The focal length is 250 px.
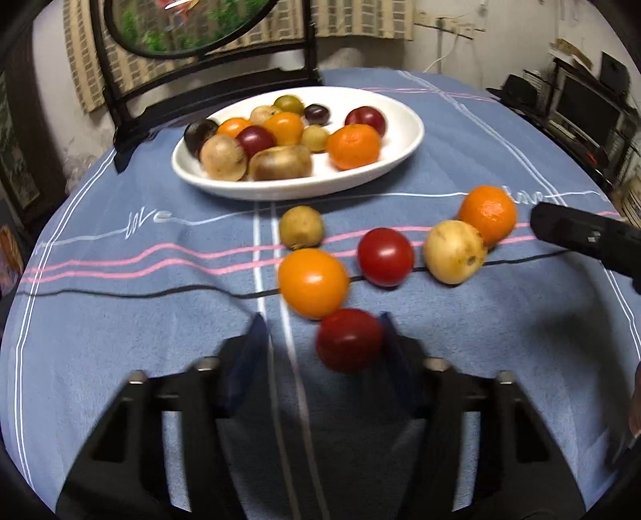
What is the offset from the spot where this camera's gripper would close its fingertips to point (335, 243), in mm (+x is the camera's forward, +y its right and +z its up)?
(28, 10, 42)

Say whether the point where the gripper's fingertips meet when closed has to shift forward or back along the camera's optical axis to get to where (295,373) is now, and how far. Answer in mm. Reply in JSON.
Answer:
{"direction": "back", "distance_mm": 20}

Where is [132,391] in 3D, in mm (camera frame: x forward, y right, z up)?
(52, -60, -45)

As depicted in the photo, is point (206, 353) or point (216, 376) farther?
point (206, 353)

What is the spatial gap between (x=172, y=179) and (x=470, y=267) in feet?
0.902

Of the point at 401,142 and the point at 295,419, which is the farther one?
the point at 401,142

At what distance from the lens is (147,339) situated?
119mm

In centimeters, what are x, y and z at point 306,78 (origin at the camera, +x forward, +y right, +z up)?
(32.8, -2.3, 28.6)

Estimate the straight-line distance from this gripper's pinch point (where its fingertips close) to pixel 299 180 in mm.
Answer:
80

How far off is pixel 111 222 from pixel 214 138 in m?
0.150

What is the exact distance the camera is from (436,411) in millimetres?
52

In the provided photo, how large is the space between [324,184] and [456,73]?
4.056 ft

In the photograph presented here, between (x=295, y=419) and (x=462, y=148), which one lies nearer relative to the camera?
(x=295, y=419)

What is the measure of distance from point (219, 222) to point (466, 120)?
348 mm

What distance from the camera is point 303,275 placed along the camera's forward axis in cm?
11.3

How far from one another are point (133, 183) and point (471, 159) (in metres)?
0.395

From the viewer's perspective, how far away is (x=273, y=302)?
0.445ft

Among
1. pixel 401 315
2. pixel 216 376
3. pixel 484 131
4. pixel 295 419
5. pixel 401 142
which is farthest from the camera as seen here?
pixel 484 131

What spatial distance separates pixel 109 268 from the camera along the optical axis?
0.152 meters

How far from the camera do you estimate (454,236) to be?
118 millimetres

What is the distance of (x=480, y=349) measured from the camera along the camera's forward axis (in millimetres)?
107

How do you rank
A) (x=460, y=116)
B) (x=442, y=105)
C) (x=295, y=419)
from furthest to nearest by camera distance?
(x=442, y=105), (x=460, y=116), (x=295, y=419)

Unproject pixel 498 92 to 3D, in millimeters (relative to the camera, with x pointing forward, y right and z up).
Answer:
(748, 856, 772)

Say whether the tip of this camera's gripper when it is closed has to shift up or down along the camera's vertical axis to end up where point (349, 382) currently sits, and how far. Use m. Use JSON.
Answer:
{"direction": "down", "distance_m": 0.027}

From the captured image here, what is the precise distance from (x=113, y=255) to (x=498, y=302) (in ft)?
0.974

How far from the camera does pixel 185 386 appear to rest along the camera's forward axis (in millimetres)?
60

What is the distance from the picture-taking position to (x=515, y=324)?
0.366 feet
